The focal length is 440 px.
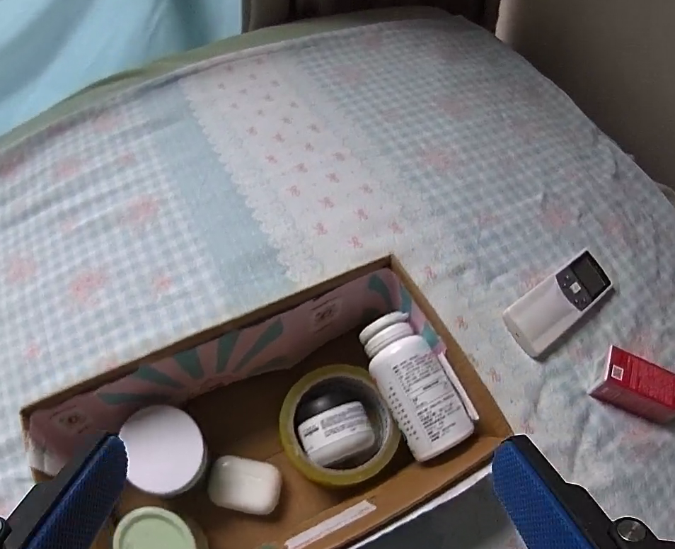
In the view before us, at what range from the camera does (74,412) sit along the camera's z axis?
0.291m

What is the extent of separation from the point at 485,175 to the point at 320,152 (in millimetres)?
222

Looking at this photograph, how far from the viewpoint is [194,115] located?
62.2 centimetres

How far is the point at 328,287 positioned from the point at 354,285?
2.3cm

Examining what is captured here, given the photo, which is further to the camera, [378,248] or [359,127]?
[359,127]

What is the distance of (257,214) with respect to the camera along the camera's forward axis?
51.1 centimetres

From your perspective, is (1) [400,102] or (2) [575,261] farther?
(1) [400,102]

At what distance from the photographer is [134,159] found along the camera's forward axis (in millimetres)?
574

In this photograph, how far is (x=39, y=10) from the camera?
0.592 m

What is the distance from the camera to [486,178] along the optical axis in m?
0.551

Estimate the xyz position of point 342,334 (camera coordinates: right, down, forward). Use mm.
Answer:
(4, 54, 397)

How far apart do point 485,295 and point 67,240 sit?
1.704ft

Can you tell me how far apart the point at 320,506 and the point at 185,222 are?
1.178 feet

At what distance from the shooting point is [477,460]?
26.3cm

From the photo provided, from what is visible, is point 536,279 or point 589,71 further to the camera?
point 589,71

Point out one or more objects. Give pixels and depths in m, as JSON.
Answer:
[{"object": "white pill bottle", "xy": [417, 397], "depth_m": 0.302}, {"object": "cardboard box", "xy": [446, 347], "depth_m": 0.316}, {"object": "tape roll", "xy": [293, 453], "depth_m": 0.318}, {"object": "white-lidded jar", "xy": [163, 453], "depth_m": 0.305}, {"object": "white remote", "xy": [559, 302], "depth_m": 0.436}, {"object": "red box", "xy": [638, 384], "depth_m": 0.355}]

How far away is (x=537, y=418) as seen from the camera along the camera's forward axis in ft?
1.226

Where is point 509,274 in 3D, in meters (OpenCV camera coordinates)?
(0.194, -0.004, 0.466)
